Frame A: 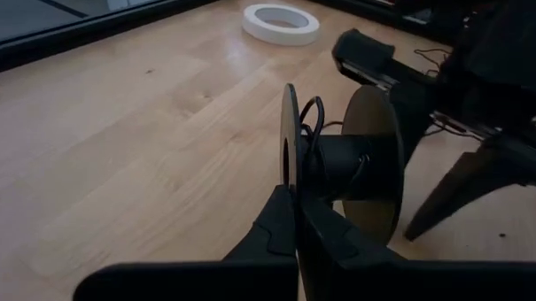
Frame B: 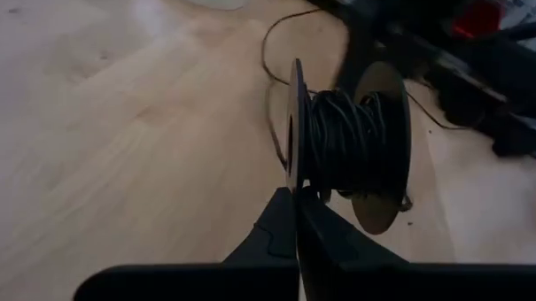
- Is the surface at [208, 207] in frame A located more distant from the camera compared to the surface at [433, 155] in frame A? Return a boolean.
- false
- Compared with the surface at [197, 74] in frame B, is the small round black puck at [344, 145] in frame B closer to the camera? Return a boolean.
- true
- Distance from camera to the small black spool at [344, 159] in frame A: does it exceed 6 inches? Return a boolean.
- false
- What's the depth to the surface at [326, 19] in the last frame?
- roughly 19.3 inches
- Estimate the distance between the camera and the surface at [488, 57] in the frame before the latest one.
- roughly 5.5 inches
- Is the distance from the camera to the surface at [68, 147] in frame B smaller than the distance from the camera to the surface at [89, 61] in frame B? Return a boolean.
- true
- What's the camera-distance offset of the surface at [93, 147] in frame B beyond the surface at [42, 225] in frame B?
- roughly 1.4 inches
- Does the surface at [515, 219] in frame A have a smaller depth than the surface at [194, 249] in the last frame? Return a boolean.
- false
